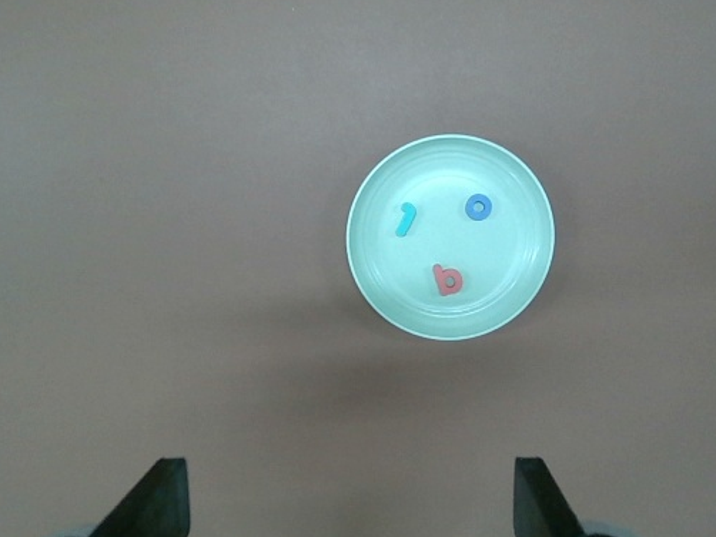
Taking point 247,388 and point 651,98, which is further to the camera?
point 247,388

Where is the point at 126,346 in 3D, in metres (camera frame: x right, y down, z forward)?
(-0.240, 0.081, 0.586)

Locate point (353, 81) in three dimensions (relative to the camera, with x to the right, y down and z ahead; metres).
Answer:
(-0.004, -0.178, 0.525)

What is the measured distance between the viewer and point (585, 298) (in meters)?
0.547

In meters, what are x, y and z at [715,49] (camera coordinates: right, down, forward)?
(0.338, -0.208, 0.498)

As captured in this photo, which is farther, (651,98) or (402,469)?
(402,469)

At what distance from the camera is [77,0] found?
0.529 m

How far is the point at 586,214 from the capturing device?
1.748 feet

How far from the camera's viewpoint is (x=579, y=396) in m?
0.565

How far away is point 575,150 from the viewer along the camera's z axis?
20.58 inches

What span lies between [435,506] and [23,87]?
1.959ft

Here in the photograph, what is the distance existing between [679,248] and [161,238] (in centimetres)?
51.9

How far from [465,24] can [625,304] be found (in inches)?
12.50

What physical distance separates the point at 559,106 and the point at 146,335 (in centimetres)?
47.4

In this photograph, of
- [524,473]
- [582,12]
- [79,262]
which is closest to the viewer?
[524,473]

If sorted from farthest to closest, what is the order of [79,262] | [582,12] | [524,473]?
[79,262]
[582,12]
[524,473]

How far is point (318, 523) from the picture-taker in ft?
1.996

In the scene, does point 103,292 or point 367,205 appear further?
point 103,292

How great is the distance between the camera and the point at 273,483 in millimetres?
603

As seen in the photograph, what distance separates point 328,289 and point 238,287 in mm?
91

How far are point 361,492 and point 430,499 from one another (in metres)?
0.074

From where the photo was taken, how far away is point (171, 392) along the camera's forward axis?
0.592 metres

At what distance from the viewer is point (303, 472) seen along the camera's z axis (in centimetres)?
59.9
